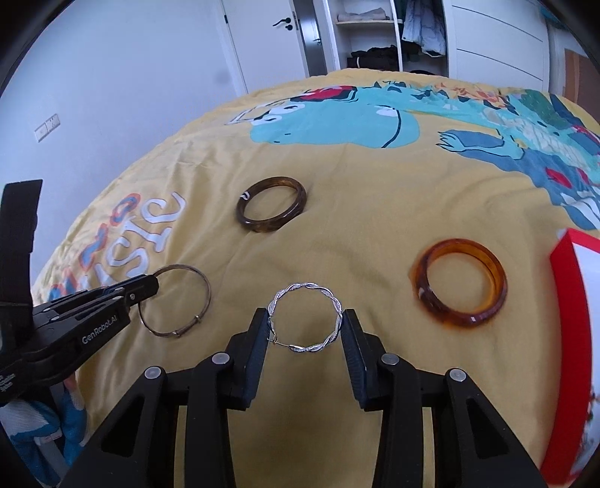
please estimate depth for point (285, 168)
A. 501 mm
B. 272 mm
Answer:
B.
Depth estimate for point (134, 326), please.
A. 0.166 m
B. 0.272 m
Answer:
A.
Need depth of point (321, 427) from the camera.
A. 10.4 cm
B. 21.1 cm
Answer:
A.
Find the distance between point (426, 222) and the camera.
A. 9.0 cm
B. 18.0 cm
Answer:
B.
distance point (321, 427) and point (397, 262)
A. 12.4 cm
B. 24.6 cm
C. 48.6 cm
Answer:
A.
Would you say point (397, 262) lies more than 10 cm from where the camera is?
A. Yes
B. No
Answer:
A.
